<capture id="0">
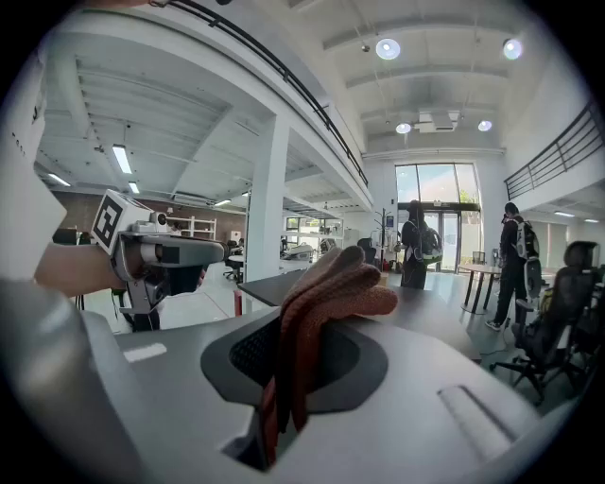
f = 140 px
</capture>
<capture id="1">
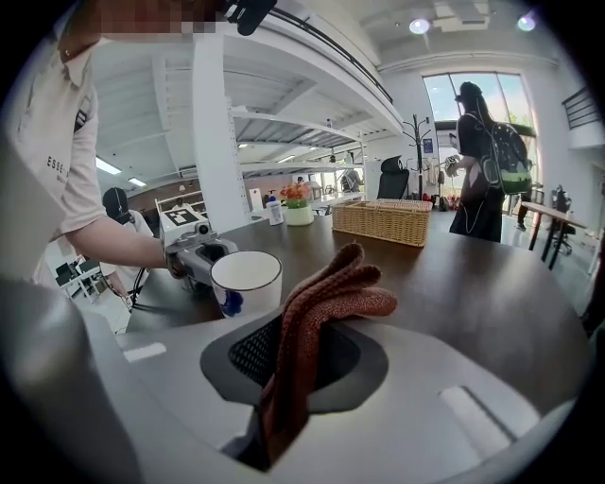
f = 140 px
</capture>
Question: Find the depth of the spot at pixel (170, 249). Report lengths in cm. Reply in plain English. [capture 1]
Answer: It's roughly 18.7 cm from the lens.

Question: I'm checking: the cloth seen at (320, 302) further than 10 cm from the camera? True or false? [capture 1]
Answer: false

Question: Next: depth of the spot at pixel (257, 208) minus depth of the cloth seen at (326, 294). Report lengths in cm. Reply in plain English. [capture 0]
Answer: Depth difference is 121.2 cm.

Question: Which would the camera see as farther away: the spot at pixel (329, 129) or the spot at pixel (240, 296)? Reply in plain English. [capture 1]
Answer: The more distant is the spot at pixel (329, 129).

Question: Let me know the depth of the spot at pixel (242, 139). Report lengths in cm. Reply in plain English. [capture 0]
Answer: Its depth is about 194.8 cm.

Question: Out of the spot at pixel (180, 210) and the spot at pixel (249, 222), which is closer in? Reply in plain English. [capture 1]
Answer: The spot at pixel (180, 210) is closest.

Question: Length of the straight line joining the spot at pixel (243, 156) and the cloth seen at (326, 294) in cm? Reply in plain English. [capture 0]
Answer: About 309.5 cm.

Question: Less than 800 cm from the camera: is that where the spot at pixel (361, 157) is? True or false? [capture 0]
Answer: true

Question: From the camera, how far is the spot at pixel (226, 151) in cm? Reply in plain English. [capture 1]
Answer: It's about 77.9 cm away.

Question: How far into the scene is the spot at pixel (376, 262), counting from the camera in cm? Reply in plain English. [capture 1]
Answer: It's 29.0 cm away.

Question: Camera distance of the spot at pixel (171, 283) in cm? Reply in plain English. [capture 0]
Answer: It's 14.8 cm away.

